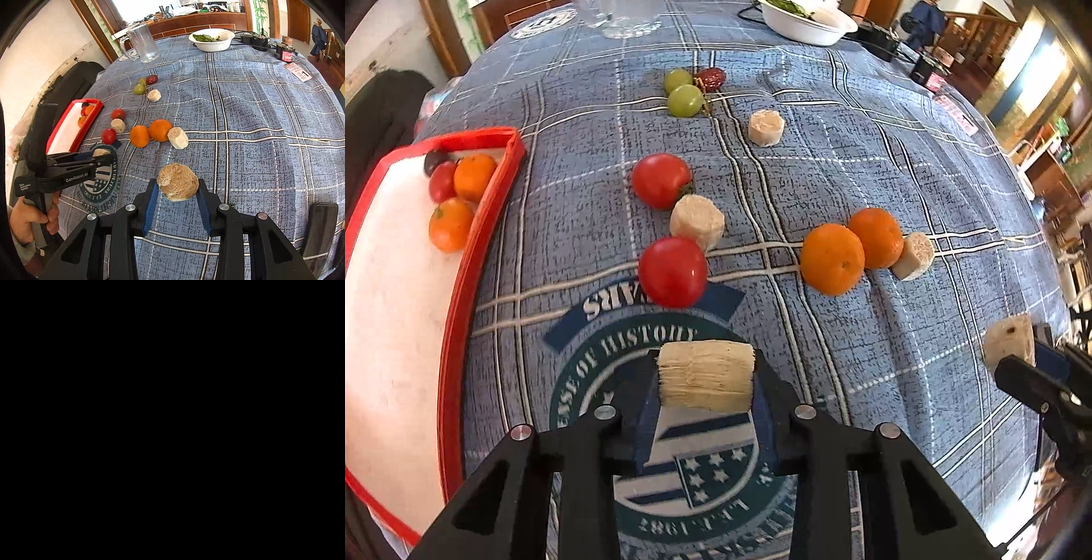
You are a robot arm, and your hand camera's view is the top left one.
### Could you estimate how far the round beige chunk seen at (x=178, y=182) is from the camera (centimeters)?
Somewhere near 10.3 centimeters.

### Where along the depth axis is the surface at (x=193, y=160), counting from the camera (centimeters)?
The depth is 18.7 centimeters.

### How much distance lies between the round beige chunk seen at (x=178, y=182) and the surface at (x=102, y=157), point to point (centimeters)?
approx 15.1 centimeters

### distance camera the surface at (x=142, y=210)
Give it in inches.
3.0 inches.

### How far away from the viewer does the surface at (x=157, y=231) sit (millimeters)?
Estimated at 147 millimeters.

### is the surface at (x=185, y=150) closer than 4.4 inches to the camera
No.

